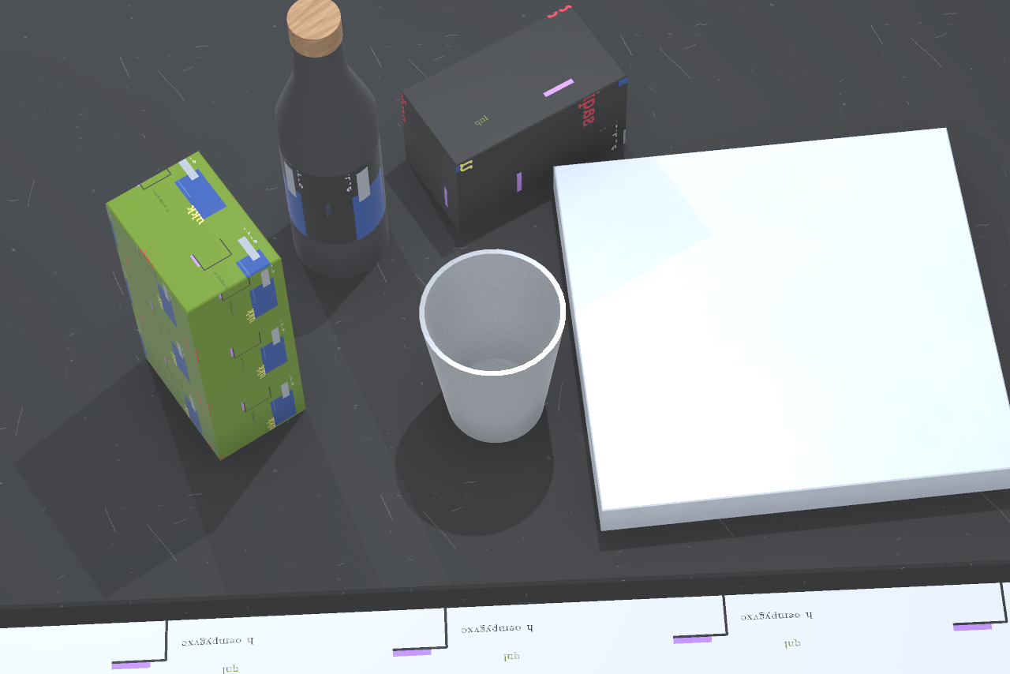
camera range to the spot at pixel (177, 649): 8.1 feet
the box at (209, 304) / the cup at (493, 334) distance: 0.7 feet
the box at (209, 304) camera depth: 4.9 feet
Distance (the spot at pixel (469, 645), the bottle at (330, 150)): 3.2 feet
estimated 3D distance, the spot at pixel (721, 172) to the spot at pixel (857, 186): 0.3 feet
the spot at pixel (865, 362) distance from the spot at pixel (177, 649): 3.3 feet
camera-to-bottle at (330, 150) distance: 5.2 feet
